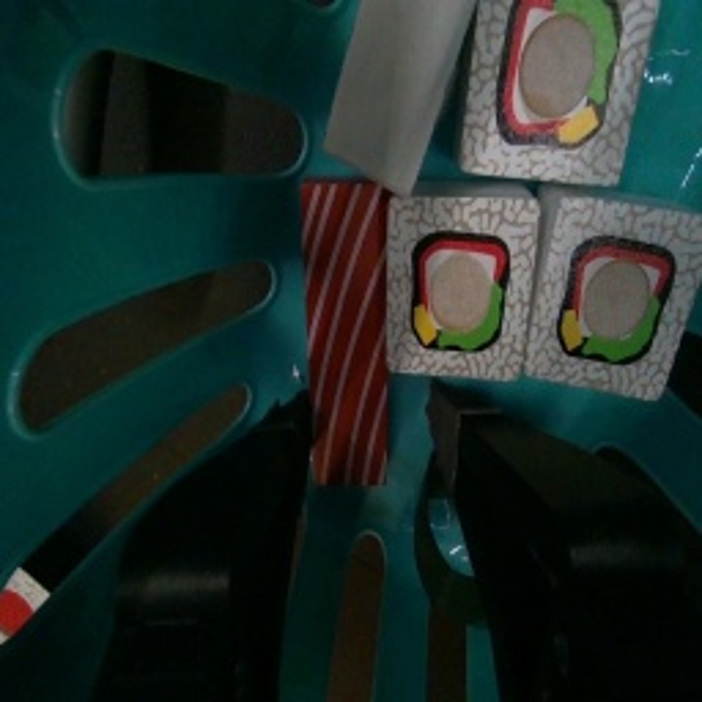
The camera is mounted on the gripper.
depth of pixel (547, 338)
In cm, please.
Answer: 11.6 centimetres
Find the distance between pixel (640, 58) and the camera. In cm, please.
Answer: 9.4 centimetres
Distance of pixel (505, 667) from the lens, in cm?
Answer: 10.0 centimetres
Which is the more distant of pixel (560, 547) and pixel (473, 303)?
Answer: pixel (473, 303)
